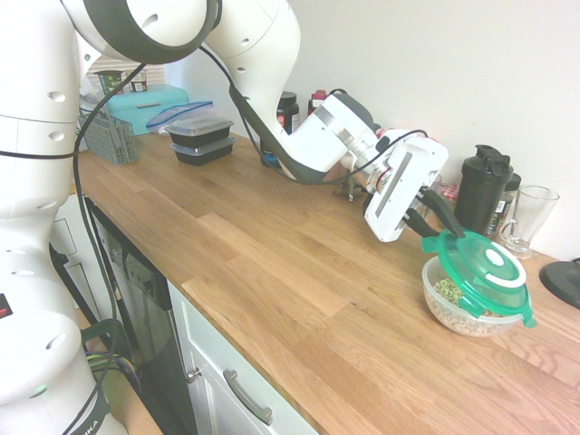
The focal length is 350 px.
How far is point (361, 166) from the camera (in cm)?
64.4
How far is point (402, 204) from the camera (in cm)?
60.7
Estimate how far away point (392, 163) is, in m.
0.61
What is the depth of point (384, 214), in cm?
64.5
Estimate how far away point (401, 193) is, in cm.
60.5
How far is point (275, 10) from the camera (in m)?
0.41
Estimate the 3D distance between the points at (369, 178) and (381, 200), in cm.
5.0
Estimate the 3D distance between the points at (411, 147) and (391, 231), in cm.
15.4
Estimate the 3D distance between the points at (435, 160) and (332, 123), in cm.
17.7
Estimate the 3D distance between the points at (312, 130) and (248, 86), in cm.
16.5
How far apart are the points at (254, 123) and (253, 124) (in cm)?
0.4
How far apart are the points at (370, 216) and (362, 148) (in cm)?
12.9
